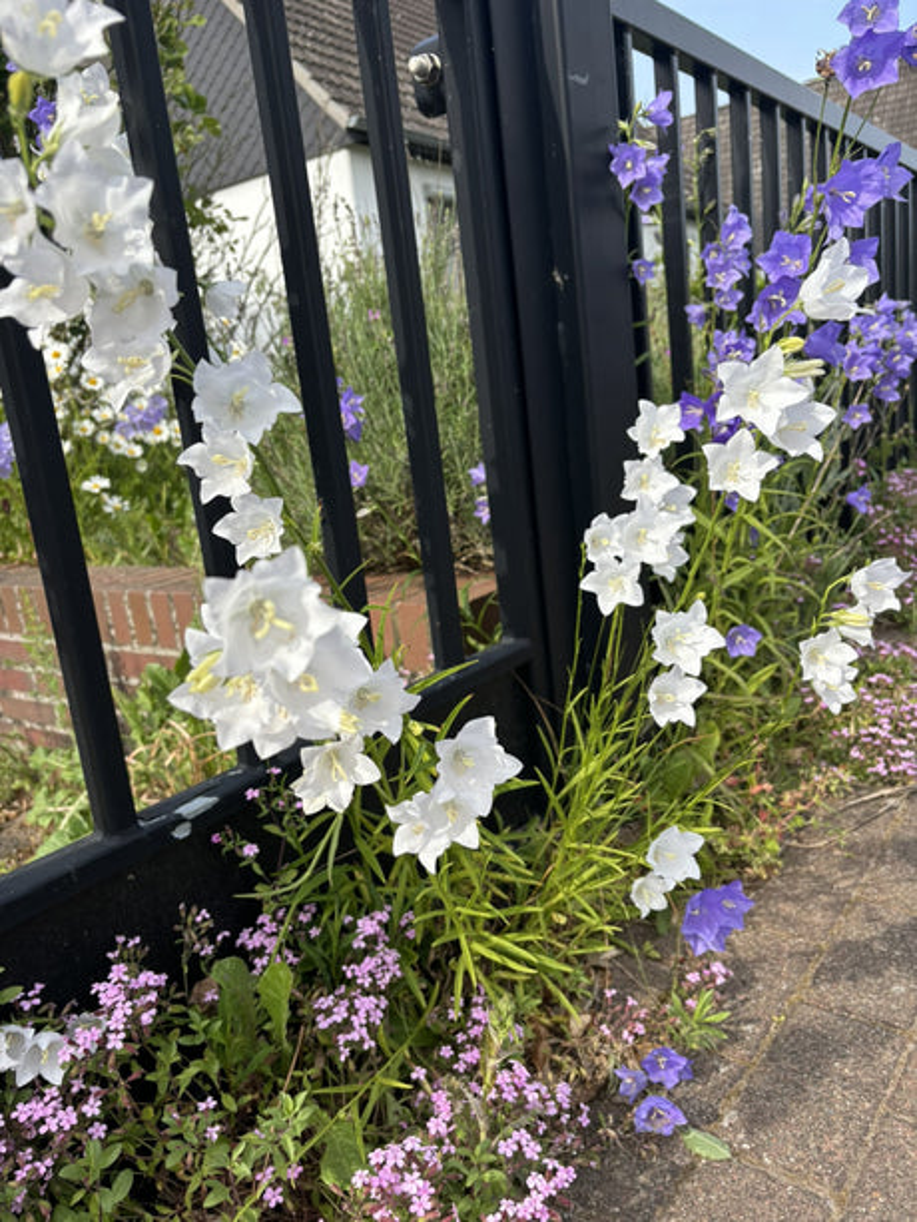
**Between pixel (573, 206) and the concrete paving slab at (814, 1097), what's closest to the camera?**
concrete paving slab at (814, 1097)

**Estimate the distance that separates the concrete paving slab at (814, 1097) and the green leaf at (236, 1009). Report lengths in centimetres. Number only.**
46.3

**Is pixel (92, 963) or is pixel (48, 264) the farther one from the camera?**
pixel (92, 963)

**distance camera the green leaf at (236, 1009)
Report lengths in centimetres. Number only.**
101.7

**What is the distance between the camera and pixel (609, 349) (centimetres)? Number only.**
139.0

